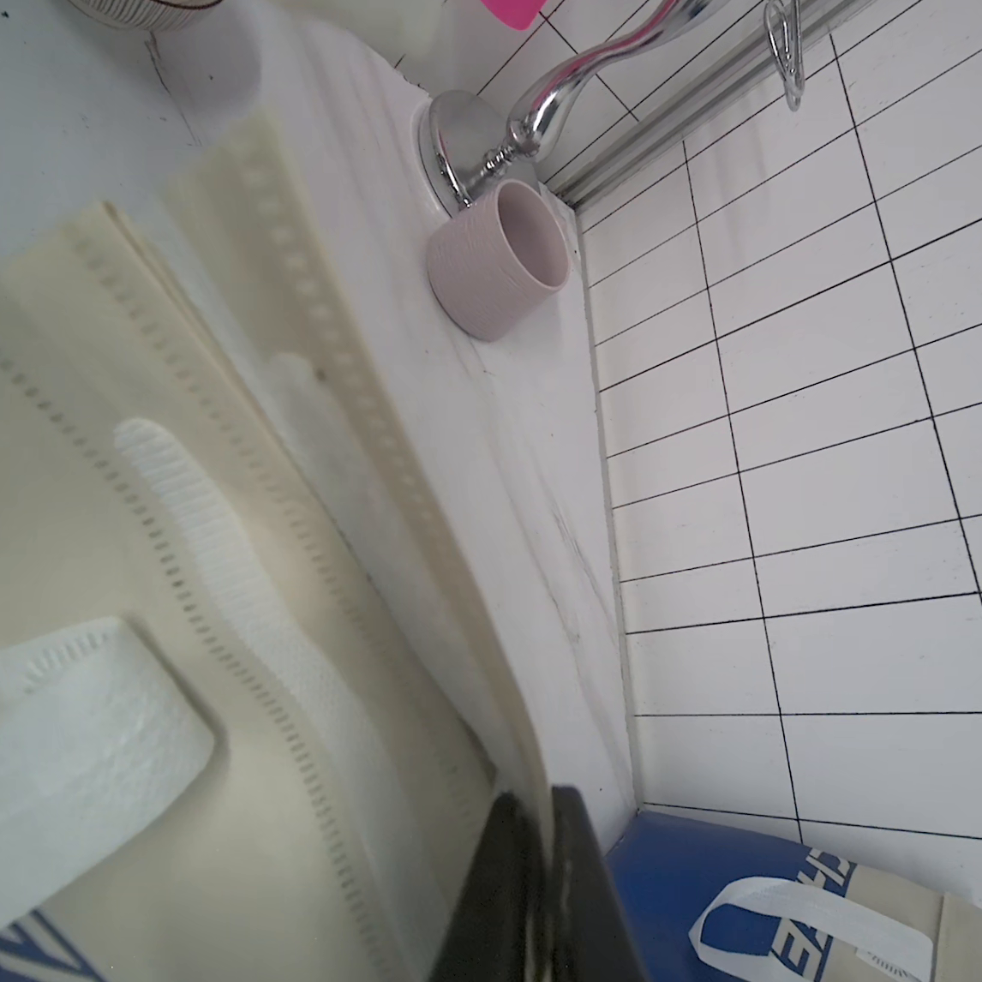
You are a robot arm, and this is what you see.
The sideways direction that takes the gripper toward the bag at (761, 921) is right.
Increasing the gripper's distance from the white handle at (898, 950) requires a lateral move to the left.
